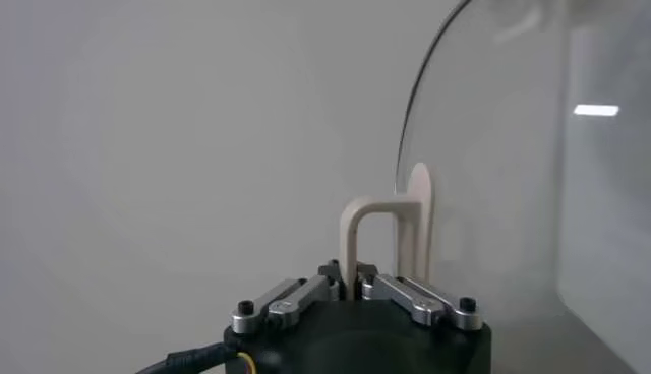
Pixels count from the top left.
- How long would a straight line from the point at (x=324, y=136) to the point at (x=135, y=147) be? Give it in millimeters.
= 365
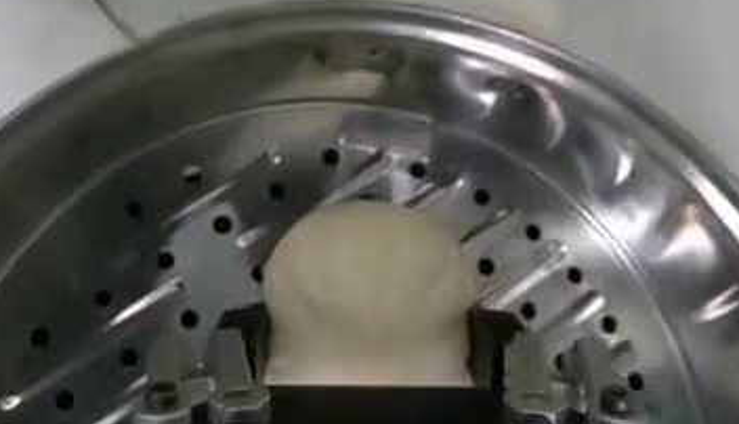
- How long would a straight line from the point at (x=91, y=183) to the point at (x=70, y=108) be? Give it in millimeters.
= 45
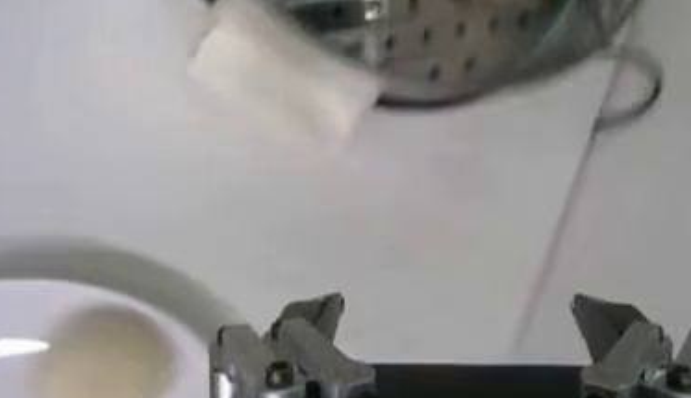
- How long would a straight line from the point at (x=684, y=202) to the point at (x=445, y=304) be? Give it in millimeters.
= 229
